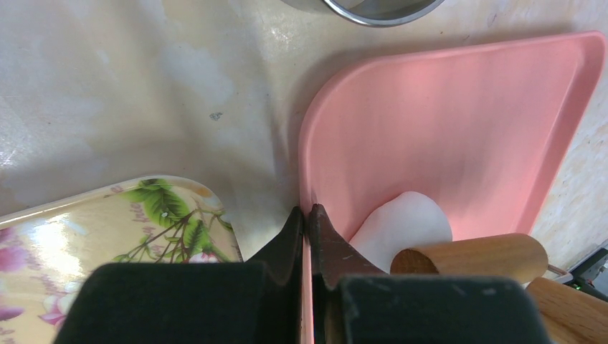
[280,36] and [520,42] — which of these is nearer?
[280,36]

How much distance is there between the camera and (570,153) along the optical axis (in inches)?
10.85

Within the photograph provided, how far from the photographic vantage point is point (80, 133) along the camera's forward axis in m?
0.095

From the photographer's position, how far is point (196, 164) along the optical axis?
4.61 inches

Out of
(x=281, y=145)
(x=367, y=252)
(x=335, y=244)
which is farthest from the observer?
(x=367, y=252)

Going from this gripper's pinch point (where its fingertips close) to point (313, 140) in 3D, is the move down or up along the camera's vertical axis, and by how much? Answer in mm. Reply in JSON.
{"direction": "up", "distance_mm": 33}

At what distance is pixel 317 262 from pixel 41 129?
0.293 feet

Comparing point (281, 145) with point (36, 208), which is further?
point (281, 145)

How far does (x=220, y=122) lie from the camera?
11.4 cm

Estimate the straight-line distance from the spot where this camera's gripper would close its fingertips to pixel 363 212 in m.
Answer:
0.037

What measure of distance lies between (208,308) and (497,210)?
0.890 feet

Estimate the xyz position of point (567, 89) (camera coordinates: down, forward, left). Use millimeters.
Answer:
(-59, 216, -182)

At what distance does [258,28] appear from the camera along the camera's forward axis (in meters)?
0.106

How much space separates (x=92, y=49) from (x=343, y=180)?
0.110m

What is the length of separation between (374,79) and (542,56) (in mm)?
125

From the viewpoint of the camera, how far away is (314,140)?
13.5cm

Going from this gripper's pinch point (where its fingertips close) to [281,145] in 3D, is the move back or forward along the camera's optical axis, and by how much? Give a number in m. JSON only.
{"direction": "back", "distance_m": 0.018}

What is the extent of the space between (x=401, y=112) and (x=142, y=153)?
114 mm

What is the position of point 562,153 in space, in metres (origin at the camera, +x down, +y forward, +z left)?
(-0.015, 0.243, -0.201)

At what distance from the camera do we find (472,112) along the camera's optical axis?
177 millimetres

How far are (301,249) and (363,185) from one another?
7.9 centimetres

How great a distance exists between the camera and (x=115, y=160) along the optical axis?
0.103 metres

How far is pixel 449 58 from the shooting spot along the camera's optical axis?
0.494 ft

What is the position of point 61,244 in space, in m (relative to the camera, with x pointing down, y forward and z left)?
(0.024, 0.104, 0.084)

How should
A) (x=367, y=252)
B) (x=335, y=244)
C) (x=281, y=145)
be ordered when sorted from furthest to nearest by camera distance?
(x=367, y=252), (x=281, y=145), (x=335, y=244)

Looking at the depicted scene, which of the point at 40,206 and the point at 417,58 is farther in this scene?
the point at 417,58

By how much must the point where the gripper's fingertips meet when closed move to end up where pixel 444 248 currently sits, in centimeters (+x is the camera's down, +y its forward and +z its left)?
(1.8, 0.2, -6.7)
